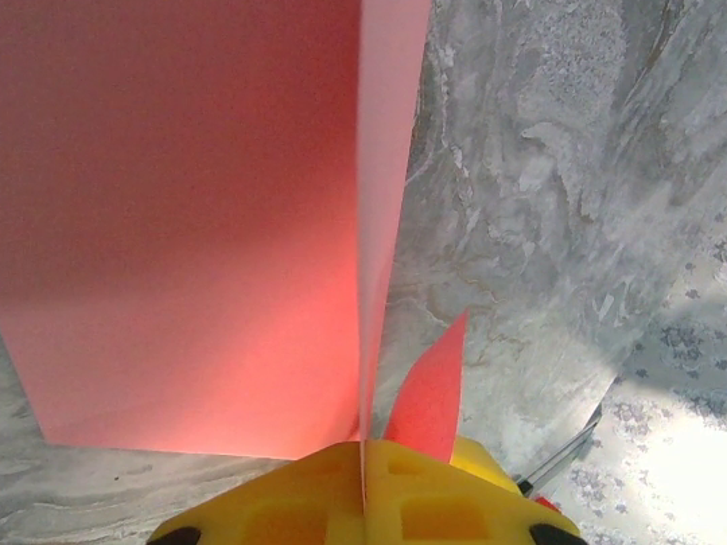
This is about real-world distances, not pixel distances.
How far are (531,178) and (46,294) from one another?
0.167 m

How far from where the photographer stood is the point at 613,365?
1.825 ft

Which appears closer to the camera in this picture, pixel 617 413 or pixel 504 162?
pixel 504 162

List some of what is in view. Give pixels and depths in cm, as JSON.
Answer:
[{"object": "tabletop", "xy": [548, 150], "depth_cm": 19.9}]

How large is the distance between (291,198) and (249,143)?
0.053 feet

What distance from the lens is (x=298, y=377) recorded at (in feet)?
0.477

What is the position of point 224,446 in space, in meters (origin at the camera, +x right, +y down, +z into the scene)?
(-0.038, 0.048, 0.144)

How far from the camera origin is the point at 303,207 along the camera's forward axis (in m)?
0.113

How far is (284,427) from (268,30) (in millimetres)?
108

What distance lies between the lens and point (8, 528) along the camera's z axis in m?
0.109

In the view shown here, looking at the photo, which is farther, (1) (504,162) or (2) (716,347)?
(2) (716,347)

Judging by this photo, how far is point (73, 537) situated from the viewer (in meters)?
0.124

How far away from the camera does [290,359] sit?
139 mm

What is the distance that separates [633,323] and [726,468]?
0.855 ft

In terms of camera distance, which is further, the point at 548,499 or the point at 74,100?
the point at 548,499

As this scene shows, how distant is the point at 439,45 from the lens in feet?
0.423

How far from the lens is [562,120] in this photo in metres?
0.194

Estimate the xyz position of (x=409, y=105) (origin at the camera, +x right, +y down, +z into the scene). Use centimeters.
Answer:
(1.1, -4.1, 13.0)
